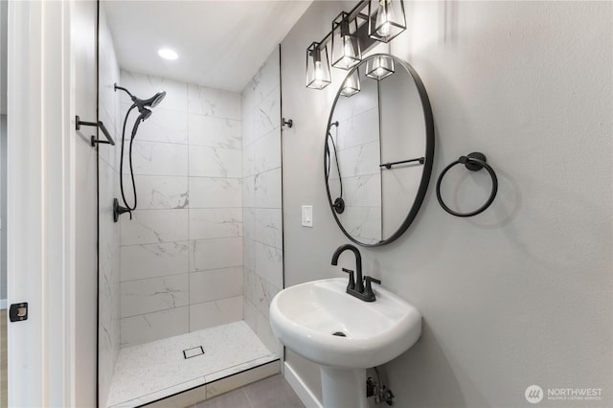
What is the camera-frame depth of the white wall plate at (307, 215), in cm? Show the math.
Edges: (306, 205), (307, 227)
True size across the view ≈ 14.0 cm
Apparent size = sqrt((307 - 306)^2 + (227 - 205)^2) = 22 px
Focal length ≈ 260 px
Distance = focal length * true size / apparent size = 260 * 14.0 / 22 = 165.5 cm
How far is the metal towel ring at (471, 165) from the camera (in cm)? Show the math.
Edges: (470, 152), (470, 217)
True size across the view ≈ 18.8 cm
Apparent size = 217 - 152 = 65 px
Distance = focal length * true size / apparent size = 260 * 18.8 / 65 = 75.2 cm
